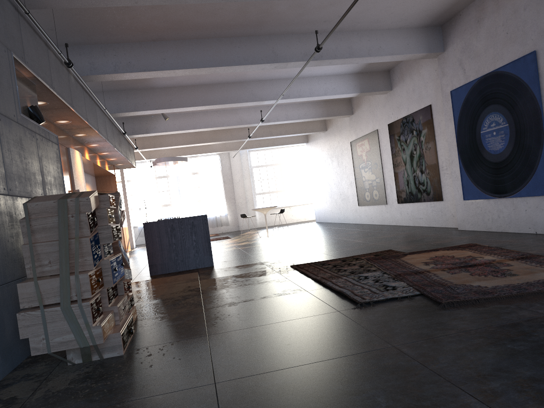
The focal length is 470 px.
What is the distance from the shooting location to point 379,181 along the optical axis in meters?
13.4

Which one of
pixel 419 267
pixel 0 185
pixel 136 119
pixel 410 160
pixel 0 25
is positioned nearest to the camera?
pixel 0 185

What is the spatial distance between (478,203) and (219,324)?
6.21 meters

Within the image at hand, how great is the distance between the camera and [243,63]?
824 cm

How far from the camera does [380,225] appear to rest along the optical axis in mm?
13489

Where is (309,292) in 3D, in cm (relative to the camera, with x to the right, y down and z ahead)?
(18, 83, 496)

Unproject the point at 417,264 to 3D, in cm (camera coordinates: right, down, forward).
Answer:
(151, 61, 563)

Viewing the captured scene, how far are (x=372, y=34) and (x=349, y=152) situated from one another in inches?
272

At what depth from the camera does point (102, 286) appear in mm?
3741

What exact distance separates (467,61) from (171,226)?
6075 millimetres

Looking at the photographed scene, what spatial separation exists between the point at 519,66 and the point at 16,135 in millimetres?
6803

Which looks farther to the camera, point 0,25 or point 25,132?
point 25,132

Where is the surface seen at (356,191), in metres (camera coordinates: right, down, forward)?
(2.10, -0.75, 15.43)

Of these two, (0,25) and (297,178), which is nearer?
(0,25)

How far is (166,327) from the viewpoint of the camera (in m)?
4.23

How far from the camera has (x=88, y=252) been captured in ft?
11.5

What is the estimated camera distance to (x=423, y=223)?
11.2 m

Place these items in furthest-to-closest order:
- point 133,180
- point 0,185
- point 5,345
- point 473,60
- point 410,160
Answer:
point 133,180 > point 410,160 > point 473,60 > point 0,185 > point 5,345

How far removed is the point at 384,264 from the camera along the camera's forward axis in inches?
236

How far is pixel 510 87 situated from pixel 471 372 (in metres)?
6.30

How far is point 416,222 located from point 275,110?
559 cm

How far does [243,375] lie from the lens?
8.99 feet

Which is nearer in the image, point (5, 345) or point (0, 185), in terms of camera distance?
point (5, 345)
